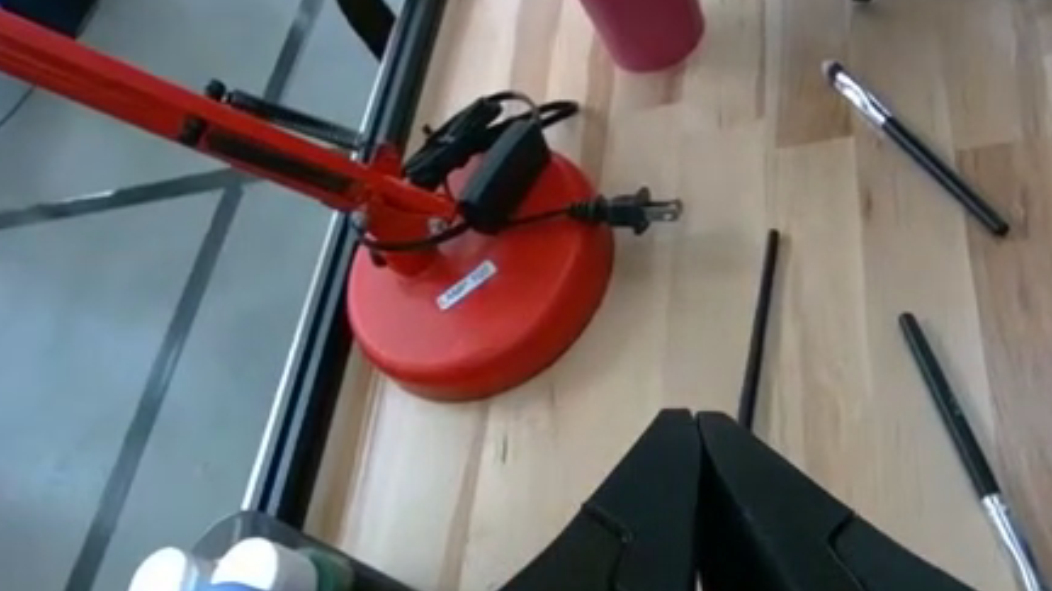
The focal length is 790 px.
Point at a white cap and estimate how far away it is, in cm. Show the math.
Position in the image: (261, 565)
Edge pixels: (223, 557), (316, 578)
Size in the image = √((316 − 223)² + (578 − 557)²) = 95 px
Actual size ≈ 3.1 cm
Depth = focal length × actual size ÷ size in the image = 790 × 3.1 ÷ 95 = 25.8 cm
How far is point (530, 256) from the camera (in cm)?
38.6
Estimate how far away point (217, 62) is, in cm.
239.2
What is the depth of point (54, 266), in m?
2.17
